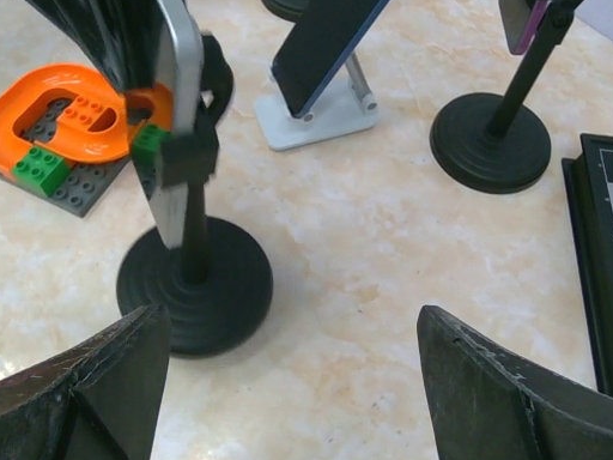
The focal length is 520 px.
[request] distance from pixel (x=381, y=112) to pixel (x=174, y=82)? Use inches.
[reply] 14.7
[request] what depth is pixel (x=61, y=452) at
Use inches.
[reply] 3.2
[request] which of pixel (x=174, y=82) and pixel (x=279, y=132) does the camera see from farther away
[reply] pixel (x=279, y=132)
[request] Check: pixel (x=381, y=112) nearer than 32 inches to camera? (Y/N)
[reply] Y.
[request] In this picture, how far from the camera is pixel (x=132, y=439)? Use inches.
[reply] 4.5
